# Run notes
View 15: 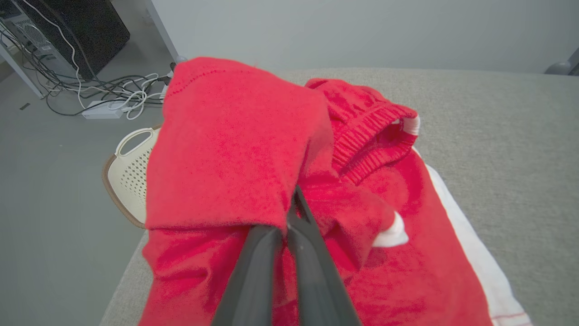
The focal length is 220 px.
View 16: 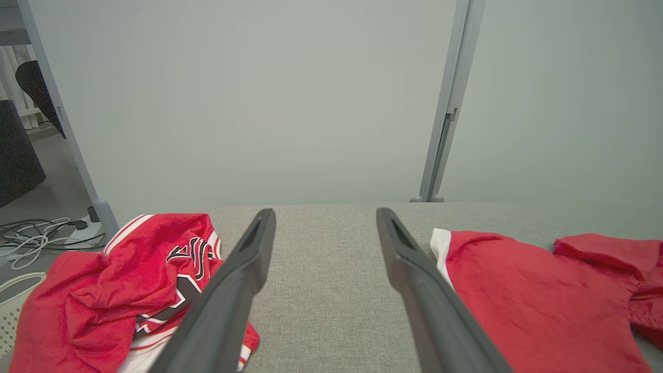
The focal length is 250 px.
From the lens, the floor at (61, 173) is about 1561mm away.
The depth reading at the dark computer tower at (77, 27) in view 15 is 1094mm.
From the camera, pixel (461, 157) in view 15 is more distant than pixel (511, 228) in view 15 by 39mm.
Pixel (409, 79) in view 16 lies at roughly 642mm from the camera.
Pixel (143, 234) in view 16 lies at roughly 270mm from the camera.
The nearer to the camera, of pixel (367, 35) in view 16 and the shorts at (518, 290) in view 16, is the shorts at (518, 290) in view 16.
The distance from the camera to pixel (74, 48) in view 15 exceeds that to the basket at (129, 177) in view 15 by 466mm.
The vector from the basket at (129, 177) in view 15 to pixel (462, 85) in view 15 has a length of 769mm.
